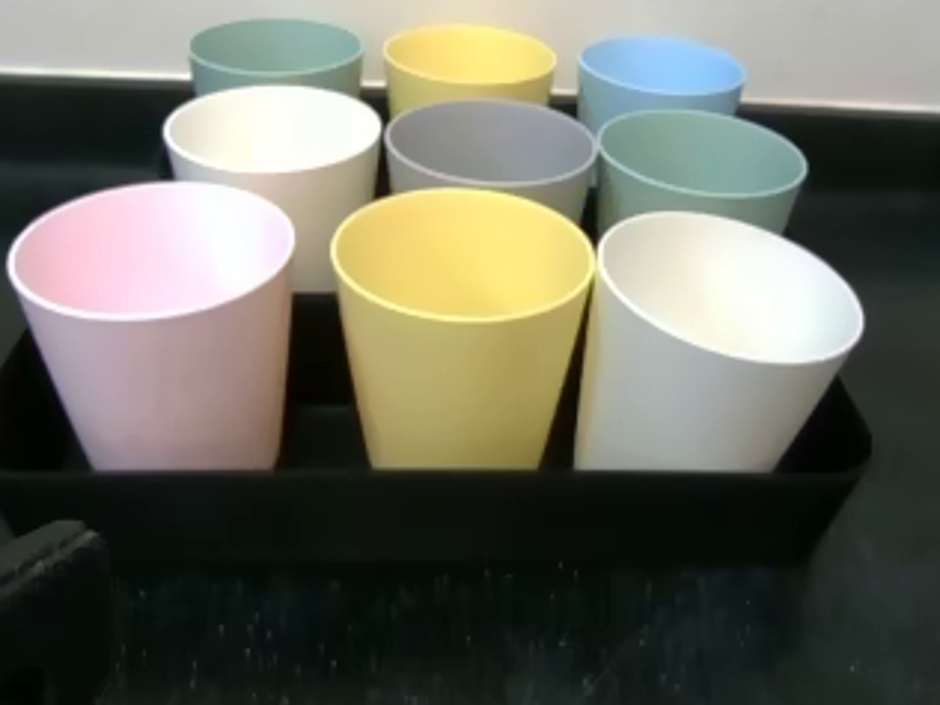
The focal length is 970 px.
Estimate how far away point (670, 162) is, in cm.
38.0
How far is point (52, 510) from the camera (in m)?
0.256
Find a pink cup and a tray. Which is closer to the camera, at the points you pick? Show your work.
Pink cup: pixel (153, 325), depth ≈ 23.5 cm
Tray: pixel (420, 501), depth ≈ 26.7 cm
Comparison: 23.5 < 26.7
Closer: pink cup
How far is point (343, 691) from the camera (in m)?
0.256
